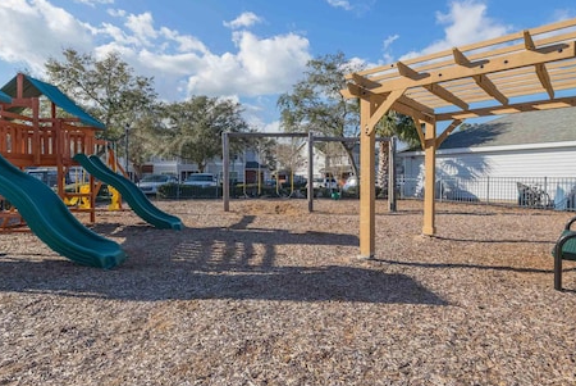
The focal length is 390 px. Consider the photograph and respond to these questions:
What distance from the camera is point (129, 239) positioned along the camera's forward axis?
25.2ft

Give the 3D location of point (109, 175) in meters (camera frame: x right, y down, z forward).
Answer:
(-4.14, -0.42, 9.08)

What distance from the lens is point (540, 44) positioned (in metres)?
3.87

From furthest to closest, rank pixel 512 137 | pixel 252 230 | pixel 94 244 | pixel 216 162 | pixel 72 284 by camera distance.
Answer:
pixel 216 162 > pixel 512 137 > pixel 252 230 > pixel 94 244 > pixel 72 284

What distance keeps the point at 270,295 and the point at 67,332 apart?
1.82 metres

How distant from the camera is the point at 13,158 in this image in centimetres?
756

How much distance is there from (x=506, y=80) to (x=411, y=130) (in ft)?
46.2

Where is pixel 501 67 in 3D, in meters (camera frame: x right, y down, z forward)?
(2.15, -1.26, 3.92)

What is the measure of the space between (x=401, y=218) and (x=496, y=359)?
27.3 feet

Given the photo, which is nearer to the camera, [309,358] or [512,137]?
[309,358]

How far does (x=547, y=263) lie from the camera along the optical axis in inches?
216

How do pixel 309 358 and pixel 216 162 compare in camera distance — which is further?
pixel 216 162

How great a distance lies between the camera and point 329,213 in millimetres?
12071

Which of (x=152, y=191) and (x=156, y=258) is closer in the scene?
(x=156, y=258)

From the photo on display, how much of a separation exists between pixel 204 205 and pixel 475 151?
12546 millimetres

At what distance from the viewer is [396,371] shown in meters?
2.53

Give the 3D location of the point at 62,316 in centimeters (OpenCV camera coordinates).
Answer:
(-202, 110, 354)

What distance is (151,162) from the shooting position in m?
45.1

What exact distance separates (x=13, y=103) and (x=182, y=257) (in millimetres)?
4372

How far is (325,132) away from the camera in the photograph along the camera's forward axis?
79.7 ft

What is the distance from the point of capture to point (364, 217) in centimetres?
562

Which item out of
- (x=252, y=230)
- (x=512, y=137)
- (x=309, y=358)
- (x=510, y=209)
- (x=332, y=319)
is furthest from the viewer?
(x=512, y=137)

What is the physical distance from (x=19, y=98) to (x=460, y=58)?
8.55 metres
